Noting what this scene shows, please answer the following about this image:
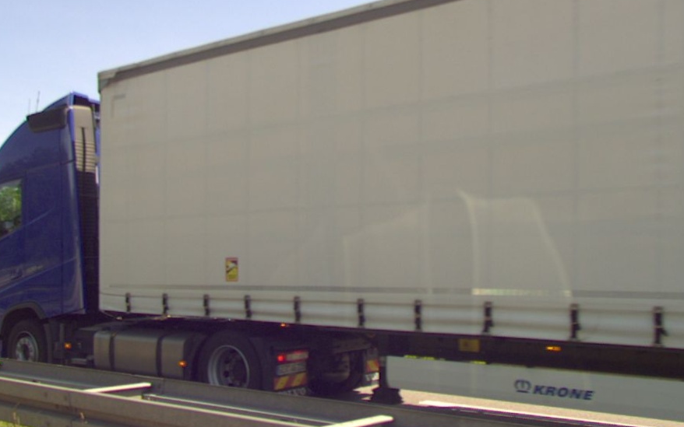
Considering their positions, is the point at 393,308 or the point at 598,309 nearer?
the point at 598,309

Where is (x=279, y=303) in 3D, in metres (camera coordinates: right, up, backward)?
(-0.64, -0.89, -7.84)

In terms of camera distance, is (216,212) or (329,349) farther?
(216,212)

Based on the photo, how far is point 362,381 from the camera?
7650 millimetres

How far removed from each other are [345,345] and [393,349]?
26.7 inches

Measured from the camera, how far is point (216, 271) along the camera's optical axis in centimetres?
986

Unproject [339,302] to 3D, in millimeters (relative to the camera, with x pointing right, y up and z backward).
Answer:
(-35, -838, -7439)

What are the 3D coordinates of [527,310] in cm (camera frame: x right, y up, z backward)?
(150, -78, -654)

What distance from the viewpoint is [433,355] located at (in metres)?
8.72

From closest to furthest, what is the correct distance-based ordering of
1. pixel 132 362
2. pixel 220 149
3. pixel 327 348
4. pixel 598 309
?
pixel 598 309 → pixel 132 362 → pixel 327 348 → pixel 220 149

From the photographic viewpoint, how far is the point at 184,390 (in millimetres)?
8471

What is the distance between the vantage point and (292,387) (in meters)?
7.76

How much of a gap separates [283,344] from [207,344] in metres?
0.98

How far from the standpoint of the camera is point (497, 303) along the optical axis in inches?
269

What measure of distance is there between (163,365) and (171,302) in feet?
2.53

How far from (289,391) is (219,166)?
368 centimetres

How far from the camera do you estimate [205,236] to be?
9.92 meters

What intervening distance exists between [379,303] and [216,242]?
3.54m

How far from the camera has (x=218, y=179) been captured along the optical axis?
10320 millimetres

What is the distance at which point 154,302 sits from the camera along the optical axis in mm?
8930

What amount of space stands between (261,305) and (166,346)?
1.79 metres

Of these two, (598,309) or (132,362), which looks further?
(132,362)

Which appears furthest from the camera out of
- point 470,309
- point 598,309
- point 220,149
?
point 220,149
